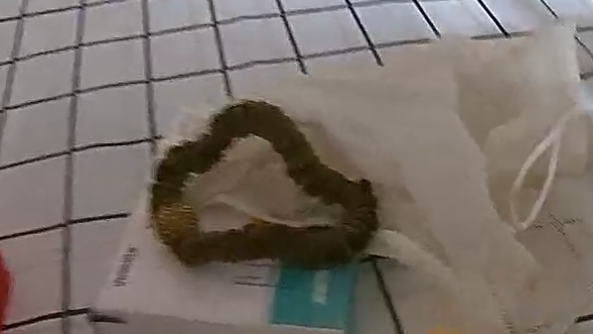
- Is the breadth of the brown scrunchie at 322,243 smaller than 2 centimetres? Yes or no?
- No
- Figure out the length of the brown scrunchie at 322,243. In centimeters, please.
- 7.7 centimetres
